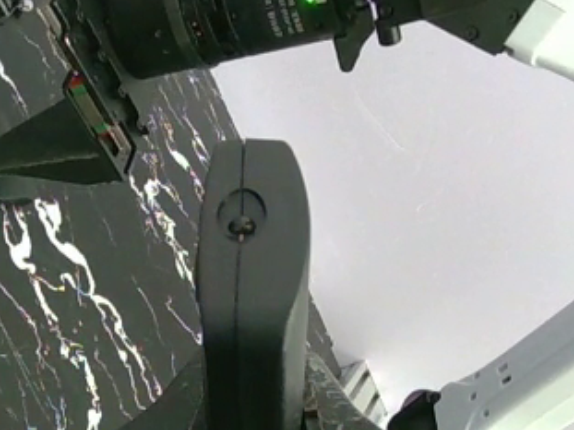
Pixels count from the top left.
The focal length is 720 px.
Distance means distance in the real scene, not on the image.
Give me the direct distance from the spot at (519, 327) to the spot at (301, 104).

36.1 cm.

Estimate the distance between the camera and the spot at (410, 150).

83.4 cm.

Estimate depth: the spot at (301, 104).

86.2 cm.

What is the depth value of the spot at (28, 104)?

46.8 cm.

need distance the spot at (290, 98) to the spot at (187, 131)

20.7 cm.

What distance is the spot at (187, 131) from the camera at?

69.1 cm.

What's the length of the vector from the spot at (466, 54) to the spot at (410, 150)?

11.8 cm.

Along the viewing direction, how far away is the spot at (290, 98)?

86.4 cm.

